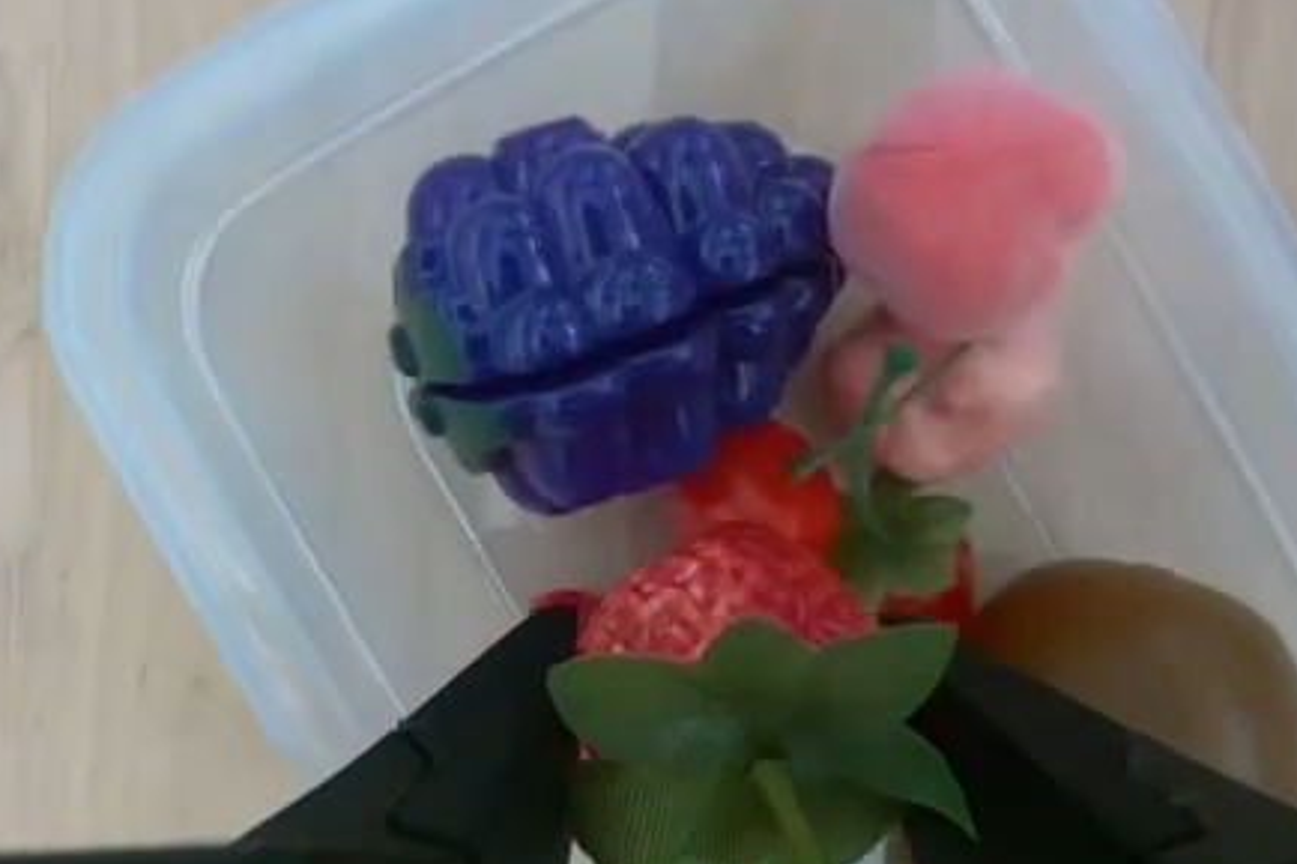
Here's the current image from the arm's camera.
**Question:** With left and right reversed by mistake, which of the small red fruit at pixel (745, 488) or the pink fruit at pixel (978, 180) would be picked as 'the one on the left'?
**Answer:** the pink fruit

**Question:** Tallying items from right to left across the image, does the small red fruit at pixel (745, 488) get tallied before the pink fruit at pixel (978, 180)?
**Answer:** no

